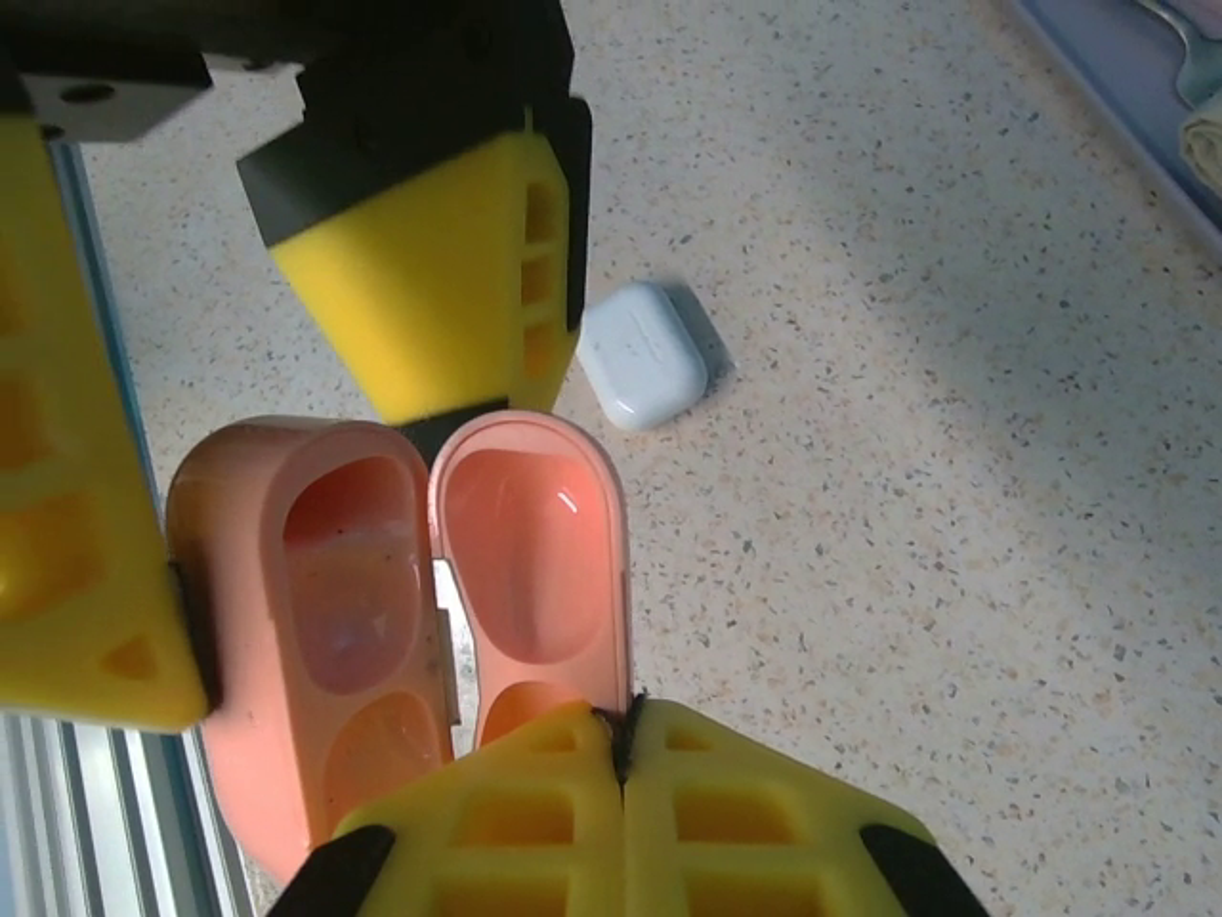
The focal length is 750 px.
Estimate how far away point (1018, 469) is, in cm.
25.9
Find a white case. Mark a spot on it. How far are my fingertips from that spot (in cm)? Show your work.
Where the fingertips would meet: at (624, 744), depth ≈ 9.3 cm
White case: at (653, 354), depth ≈ 29.2 cm
Forward = object depth - fingertip depth = 29.2 - 9.3 = 19.9 cm
Right of the fingertips ≈ 1.4 cm
Down from the fingertips ≈ -7.8 cm
Distance = sqrt(forward^2 + right^2 + down^2) = sqrt(19.9^2 + 1.4^2 + (-7.8)^2) = 21.4 cm
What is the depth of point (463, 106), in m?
0.106
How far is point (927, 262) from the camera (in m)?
0.288
